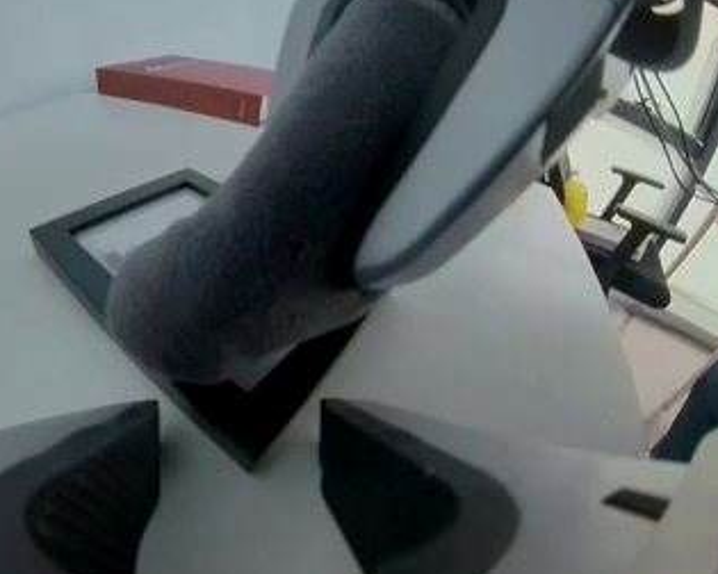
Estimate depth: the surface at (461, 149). 0.090m
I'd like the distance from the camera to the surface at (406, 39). 0.089m
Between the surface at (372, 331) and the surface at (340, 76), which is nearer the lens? the surface at (340, 76)
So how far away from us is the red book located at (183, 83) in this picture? 0.309m
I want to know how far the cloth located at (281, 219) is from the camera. 0.090m
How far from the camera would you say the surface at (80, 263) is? 0.117m
